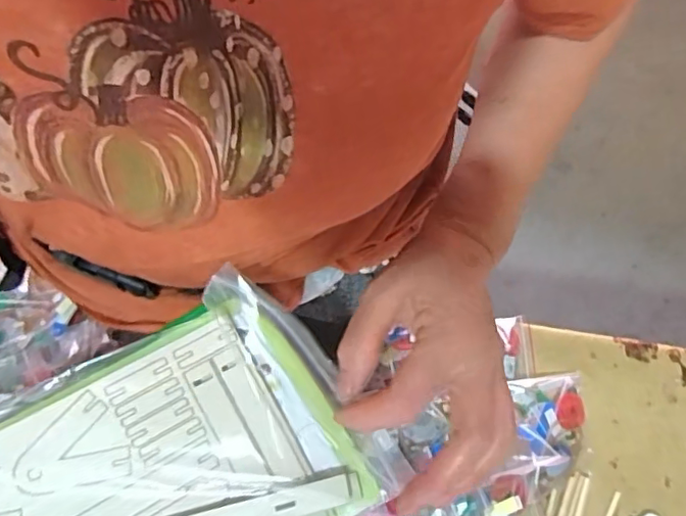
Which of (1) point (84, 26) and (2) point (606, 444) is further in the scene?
(2) point (606, 444)

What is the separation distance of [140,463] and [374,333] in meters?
0.137

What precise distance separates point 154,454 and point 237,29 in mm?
226

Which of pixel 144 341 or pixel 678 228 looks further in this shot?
pixel 678 228

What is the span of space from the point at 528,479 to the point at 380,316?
275 mm

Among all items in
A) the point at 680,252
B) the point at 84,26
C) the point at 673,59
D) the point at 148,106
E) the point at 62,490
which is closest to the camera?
the point at 84,26

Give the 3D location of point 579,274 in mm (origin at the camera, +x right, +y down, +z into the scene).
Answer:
(555, 38, 1283)

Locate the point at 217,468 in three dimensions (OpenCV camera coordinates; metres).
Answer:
(-0.064, 0.111, 0.319)

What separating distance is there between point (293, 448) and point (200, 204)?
0.150 meters

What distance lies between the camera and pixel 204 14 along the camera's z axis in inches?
7.19

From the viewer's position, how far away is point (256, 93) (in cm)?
20.7

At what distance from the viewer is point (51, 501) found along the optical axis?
0.307 metres

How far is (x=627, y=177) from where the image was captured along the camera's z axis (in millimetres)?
1369

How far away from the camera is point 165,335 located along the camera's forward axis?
1.074ft

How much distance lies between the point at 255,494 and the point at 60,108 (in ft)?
0.693

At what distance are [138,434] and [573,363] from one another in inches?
15.17

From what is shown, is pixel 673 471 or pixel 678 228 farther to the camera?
pixel 678 228

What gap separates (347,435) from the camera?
326 mm

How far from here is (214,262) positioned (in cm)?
30.5

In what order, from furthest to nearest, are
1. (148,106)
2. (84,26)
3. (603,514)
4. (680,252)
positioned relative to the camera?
(680,252), (603,514), (148,106), (84,26)

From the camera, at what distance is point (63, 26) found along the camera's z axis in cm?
18.3

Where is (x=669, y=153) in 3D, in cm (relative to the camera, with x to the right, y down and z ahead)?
(84.9, -27.1, 138.6)

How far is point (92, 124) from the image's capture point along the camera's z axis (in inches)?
8.57
